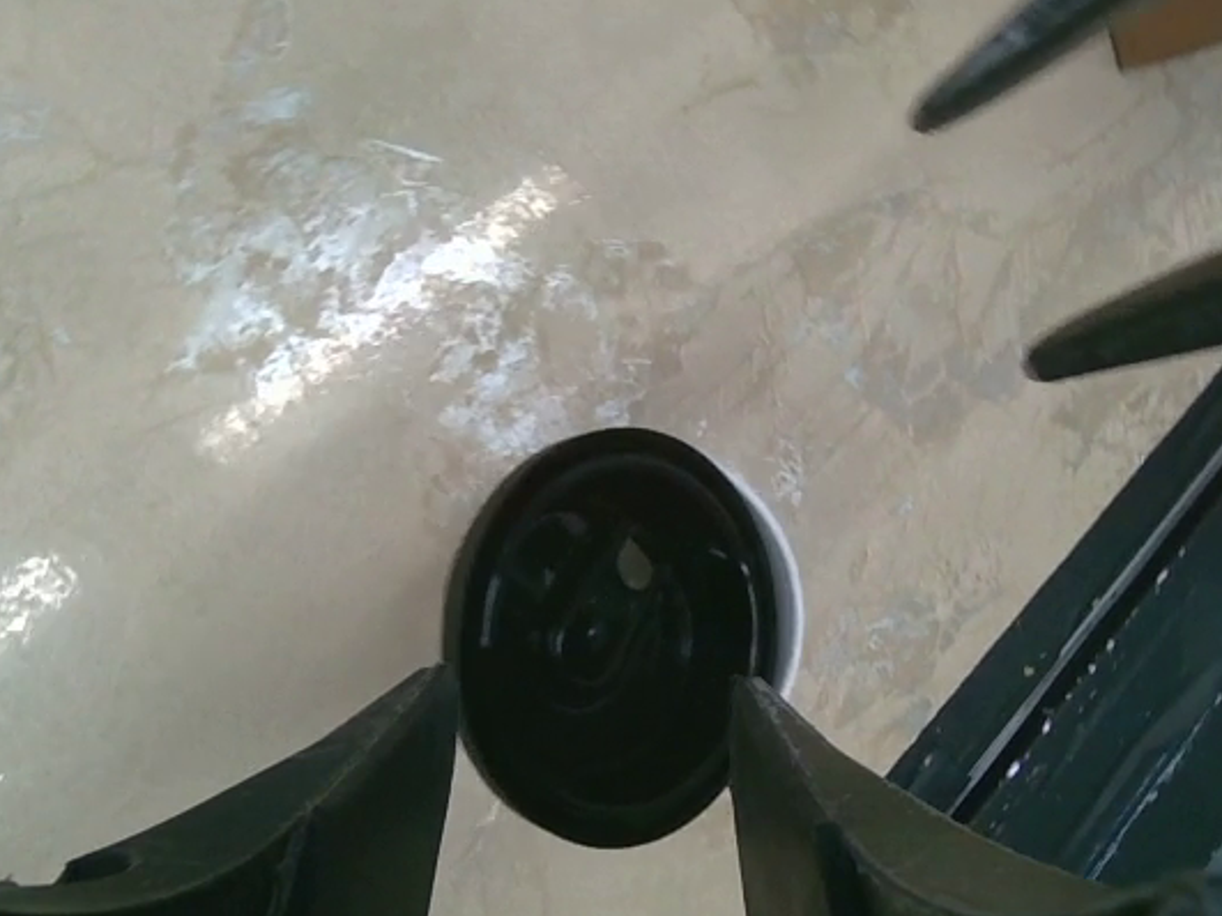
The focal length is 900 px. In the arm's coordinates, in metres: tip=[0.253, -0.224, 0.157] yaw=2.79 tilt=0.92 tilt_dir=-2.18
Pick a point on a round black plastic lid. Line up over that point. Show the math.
Round black plastic lid: at (611, 599)
Where the gripper would land: (533, 660)
Error right in the picture ≈ 0.019 m
Error up in the picture ≈ 0.012 m
Picture right, in the arm's axes = (cos(yaw), sin(yaw)) = (cos(2.79), sin(2.79)) = (-0.939, 0.344)
Picture up, in the arm's axes = (-sin(yaw), cos(yaw)) = (-0.344, -0.939)
Move = error right * picture right + error up * picture up = 0.019 * (-0.939, 0.344) + 0.012 * (-0.344, -0.939) = (-0.022, -0.005) m
New position = tip + move = (0.253, -0.224) + (-0.022, -0.005) = (0.231, -0.229) m
Length of the move = sqrt((-0.022)^2 + (-0.005)^2) = 0.023 m
Lined up before the move (within 0.02 m)? 0.023 >= 0.02, so no
